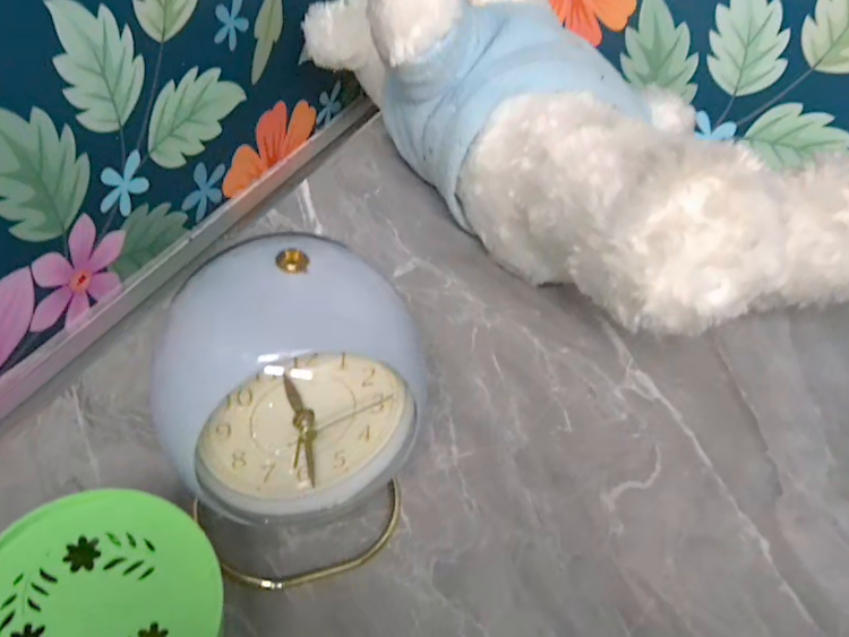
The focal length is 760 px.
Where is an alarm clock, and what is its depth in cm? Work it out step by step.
Pixel: (293, 356)
Opposite edges: (171, 464), (421, 346)
Size in pixels = √((421 − 171)² + (464 − 346)²) = 276 px
Physical size ≈ 8.4 cm
Depth = focal length × physical size ÷ size in pixels = 760 × 8.4 ÷ 276 = 23.1 cm
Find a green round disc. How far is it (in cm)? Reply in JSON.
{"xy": [89, 597], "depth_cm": 20.2}
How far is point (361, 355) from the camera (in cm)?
23.1
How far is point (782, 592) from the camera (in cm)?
28.3
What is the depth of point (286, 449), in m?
0.244
